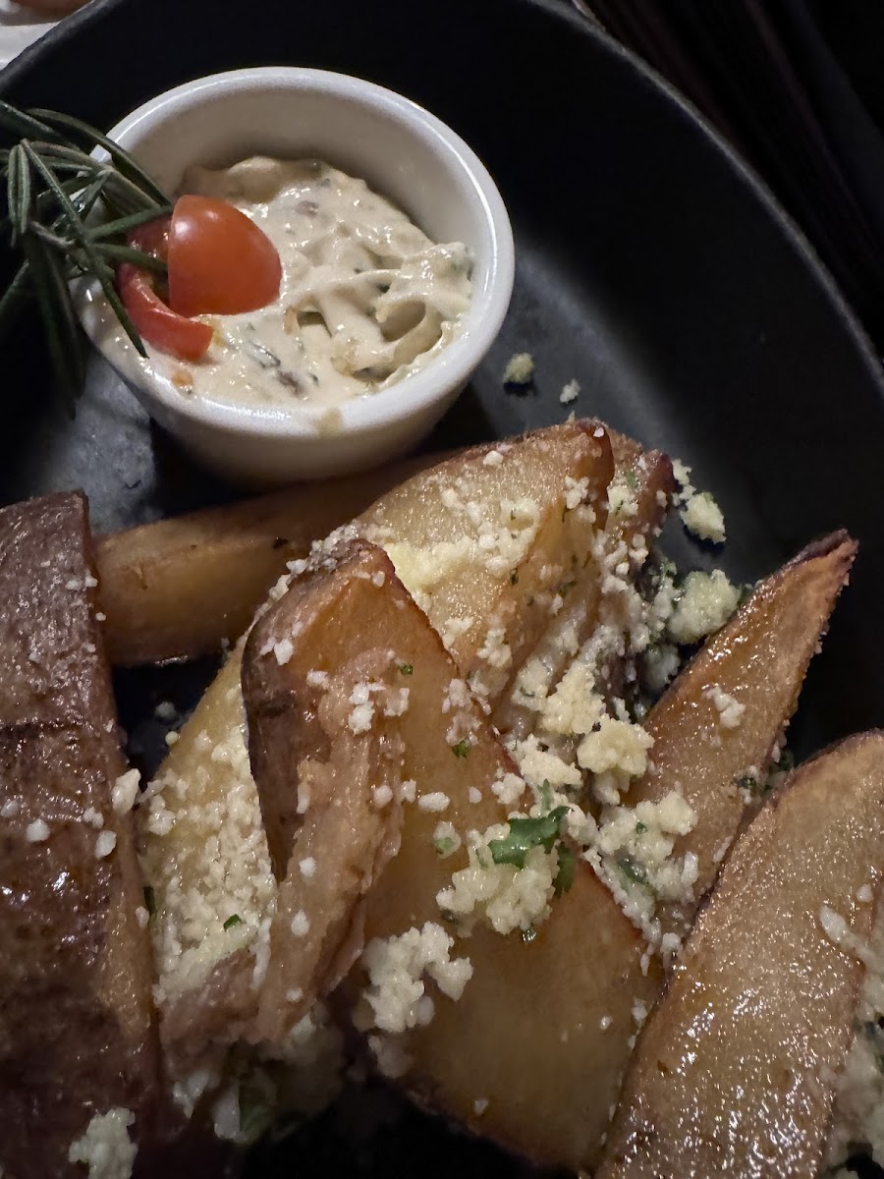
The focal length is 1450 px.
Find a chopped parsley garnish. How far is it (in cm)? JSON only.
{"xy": [526, 837], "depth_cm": 19.6}
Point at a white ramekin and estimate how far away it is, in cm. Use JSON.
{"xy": [393, 172], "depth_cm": 25.6}
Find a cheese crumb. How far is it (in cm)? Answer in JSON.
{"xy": [409, 974], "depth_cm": 19.0}
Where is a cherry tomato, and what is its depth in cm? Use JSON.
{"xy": [218, 259], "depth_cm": 23.2}
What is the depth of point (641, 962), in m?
0.203
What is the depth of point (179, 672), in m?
0.255
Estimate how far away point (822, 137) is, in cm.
28.2
